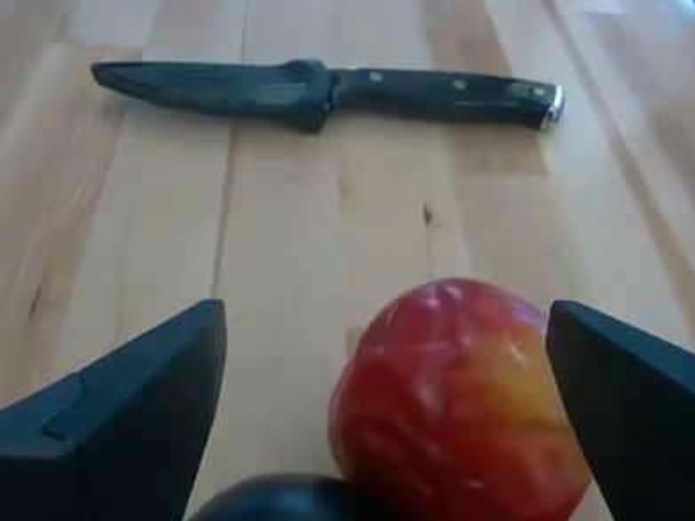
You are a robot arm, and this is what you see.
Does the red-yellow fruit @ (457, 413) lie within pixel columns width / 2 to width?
Yes

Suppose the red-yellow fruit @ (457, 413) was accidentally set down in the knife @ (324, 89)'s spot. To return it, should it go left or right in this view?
Right

